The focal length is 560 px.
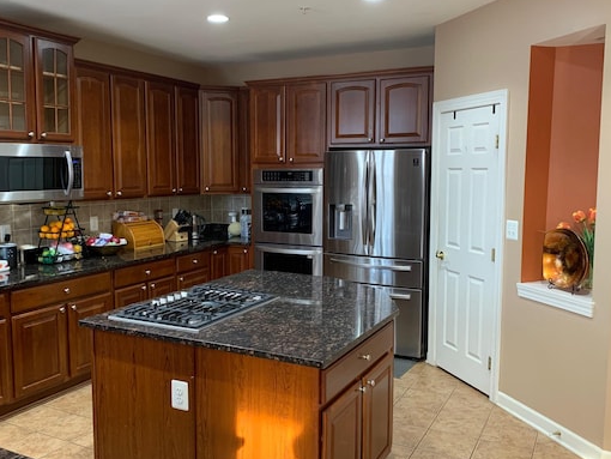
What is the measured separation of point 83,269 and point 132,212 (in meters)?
1.24

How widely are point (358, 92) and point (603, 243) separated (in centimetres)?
254

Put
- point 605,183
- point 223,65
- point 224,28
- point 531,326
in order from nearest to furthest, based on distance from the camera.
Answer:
1. point 605,183
2. point 531,326
3. point 224,28
4. point 223,65

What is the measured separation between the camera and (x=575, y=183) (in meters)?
3.69

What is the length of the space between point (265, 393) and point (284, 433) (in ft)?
0.54

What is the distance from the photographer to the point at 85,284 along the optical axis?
3904mm

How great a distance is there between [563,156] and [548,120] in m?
0.25

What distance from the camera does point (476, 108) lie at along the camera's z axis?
13.1 feet

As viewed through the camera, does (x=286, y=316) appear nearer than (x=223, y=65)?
Yes

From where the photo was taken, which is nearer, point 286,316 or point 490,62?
point 286,316

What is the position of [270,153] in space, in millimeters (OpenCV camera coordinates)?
(-338, -717, 5313)

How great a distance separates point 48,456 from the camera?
304 cm

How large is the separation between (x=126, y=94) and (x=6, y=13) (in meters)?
1.08

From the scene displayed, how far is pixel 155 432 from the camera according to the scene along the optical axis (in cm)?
242

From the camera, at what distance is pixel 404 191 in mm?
4631

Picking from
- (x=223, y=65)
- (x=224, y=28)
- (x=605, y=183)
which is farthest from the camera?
(x=223, y=65)

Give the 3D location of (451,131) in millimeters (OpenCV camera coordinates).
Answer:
(1095, -741, 4294)

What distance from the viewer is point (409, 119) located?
4.76m

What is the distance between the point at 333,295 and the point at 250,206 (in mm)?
2978

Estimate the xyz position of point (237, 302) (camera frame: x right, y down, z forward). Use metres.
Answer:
(-0.34, 0.37, 2.78)

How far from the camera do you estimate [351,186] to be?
4869mm

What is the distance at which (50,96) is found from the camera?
392 cm

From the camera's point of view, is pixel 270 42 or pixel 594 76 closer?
pixel 594 76
